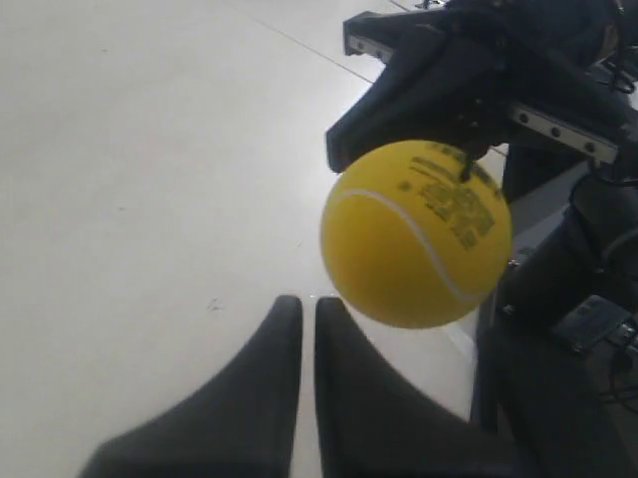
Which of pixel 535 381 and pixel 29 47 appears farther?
pixel 29 47

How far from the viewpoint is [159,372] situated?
1.154ft

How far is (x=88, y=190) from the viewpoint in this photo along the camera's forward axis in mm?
443

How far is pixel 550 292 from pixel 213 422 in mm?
471

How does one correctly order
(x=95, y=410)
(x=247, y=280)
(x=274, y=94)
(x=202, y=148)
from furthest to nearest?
(x=274, y=94) > (x=202, y=148) > (x=247, y=280) > (x=95, y=410)

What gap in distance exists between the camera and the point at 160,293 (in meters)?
0.395

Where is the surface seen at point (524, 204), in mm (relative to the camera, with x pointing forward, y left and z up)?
(1305, -540, 92)

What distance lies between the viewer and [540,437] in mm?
417

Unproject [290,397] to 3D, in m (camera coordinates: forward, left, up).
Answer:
(0.077, 0.004, -0.024)

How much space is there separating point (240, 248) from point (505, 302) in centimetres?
27.3

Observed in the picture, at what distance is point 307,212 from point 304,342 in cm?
42.9

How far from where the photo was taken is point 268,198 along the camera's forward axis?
0.522 meters

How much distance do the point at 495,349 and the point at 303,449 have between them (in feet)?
0.706

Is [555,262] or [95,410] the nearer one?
[95,410]

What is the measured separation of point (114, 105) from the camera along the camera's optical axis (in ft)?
1.768

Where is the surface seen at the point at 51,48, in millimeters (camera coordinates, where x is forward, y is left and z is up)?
(573, 312, 223)

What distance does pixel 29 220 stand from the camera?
40.1 centimetres

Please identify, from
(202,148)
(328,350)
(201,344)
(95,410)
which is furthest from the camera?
(202,148)

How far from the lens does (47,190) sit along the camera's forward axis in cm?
42.8

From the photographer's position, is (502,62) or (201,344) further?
(201,344)

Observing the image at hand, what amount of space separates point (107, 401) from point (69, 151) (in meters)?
0.255

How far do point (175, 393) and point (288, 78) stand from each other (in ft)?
1.681

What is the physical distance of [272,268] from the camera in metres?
0.455
